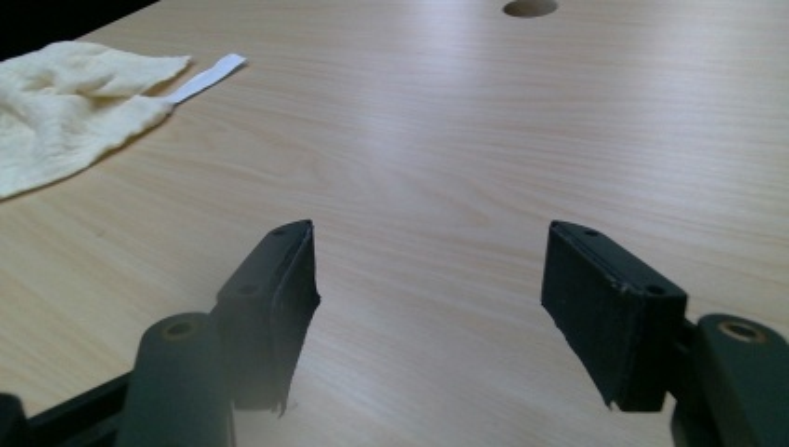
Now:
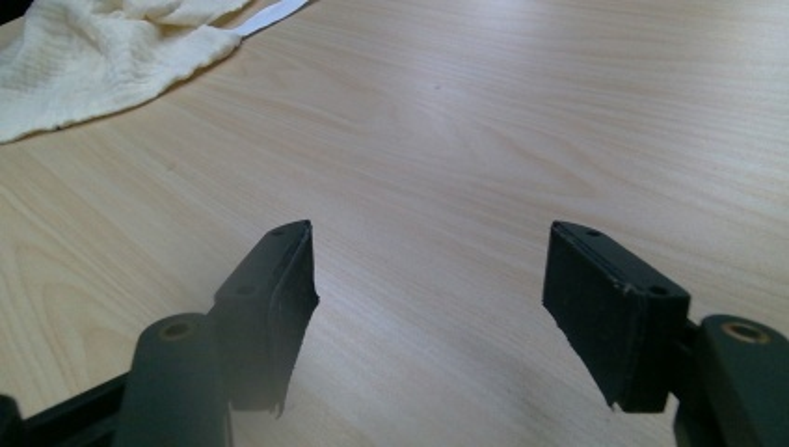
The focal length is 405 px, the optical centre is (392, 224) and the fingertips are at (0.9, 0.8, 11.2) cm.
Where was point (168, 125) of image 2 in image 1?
[98, 193]
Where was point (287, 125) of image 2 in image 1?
[215, 184]
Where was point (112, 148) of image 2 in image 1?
[40, 220]
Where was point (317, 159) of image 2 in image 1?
[243, 214]
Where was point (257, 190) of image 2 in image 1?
[185, 249]
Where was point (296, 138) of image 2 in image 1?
[223, 195]
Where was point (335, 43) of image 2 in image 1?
[262, 104]
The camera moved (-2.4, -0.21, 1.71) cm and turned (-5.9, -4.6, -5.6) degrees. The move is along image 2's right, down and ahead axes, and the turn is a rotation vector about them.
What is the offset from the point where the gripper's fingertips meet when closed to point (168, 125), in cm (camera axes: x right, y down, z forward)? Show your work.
Same point in image 1: (98, 193)
Lens distortion: small
Corrected for the turn = (98, 193) rotated by (5.9, 4.6, 5.6) degrees = (147, 127)
Disparity in x = 147 - 168 = -21 px
Pixels from centre = 147 - 392 = -245 px
Depth = (focal length * move right - pixels from centre * move ahead) / disparity = (405 * (-2.4) - (-245) * 1.71) / (-21) = (-972 - (-418.95)) / (-21) = -553.05 / (-21) = 26.3 cm
Right of the camera ≈ -14.7 cm
Down from the camera ≈ -6.5 cm
Offset = (right, down, depth) - fingertips = (-14.7, -6.5, 26.3) - (0.9, 0.8, 11.2) = (-15.6, -7.3, 15.1) cm
Between the fingers? no
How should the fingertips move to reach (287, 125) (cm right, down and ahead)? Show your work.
Same point in image 1: (215, 184)
Lens distortion: small
Corrected for the turn = (215, 184) rotated by (5.9, 4.6, 5.6) degrees = (256, 128)
Disparity in x = 256 - 287 = -31 px
Pixels from centre = 256 - 392 = -136 px
Depth = (focal length * move right - pixels from centre * move ahead) / disparity = (405 * (-2.4) - (-136) * 1.71) / (-31) = (-972 - (-232.56)) / (-31) = -739.44 / (-31) = 23.9 cm
Right of the camera = (x - centre x) * depth / focal length = (287 - 392) * 23.9 / 405 = -6.2 cm
Down from the camera = (y - centre y) * depth / focal length = (125 - 224) * 23.9 / 405 = -5.8 cm
Offset = (right, down, depth) - fingertips = (-6.2, -5.8, 23.9) - (0.9, 0.8, 11.2) = (-7.1, -6.6, 12.7) cm
Between the fingers? no
